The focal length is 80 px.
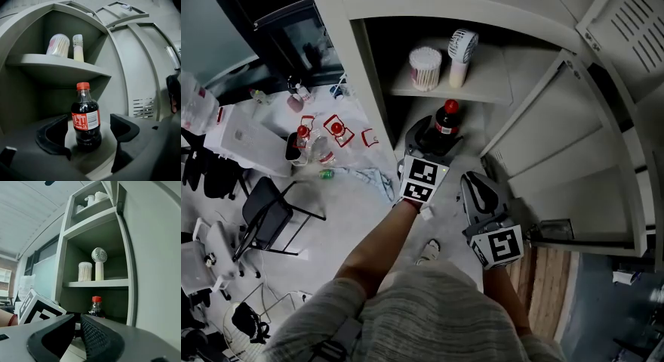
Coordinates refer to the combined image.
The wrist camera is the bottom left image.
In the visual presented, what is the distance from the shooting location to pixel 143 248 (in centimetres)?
11.8

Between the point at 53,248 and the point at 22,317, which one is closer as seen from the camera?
the point at 22,317

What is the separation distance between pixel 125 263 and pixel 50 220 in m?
1.98

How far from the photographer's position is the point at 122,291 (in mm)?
526

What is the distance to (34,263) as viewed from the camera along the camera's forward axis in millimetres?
2362

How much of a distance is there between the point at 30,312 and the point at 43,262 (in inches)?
89.59

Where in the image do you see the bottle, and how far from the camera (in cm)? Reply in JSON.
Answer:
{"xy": [96, 305], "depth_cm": 23.0}

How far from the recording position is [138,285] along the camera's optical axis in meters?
0.14

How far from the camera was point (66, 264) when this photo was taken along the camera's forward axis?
1.164 feet

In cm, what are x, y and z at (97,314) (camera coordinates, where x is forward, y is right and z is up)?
(21.3, 2.4, -13.2)

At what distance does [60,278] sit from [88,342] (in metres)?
0.25

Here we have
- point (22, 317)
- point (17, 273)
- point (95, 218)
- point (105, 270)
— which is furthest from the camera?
point (17, 273)

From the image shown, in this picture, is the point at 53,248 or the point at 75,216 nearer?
the point at 75,216

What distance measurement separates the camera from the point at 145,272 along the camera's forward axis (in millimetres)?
115

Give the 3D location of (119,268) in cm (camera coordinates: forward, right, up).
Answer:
(56.5, 21.7, 2.5)

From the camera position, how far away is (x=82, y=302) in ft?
1.47

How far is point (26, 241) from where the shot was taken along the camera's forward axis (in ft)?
7.28

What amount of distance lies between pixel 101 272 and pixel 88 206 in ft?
1.34
